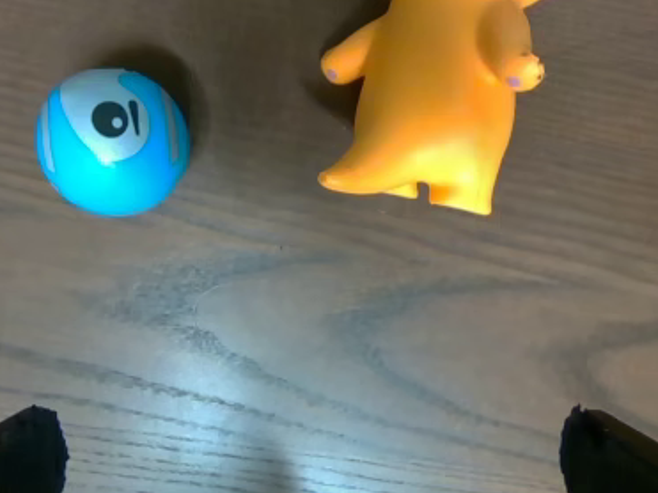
0.09 metres wide hole, the blue ball pass or not
Reply YES or NO.
Answer:
YES
Based on this photo, what's the distance between the yellow toy at x=442, y=57 and the blue ball at x=112, y=132?
Answer:
0.122 metres
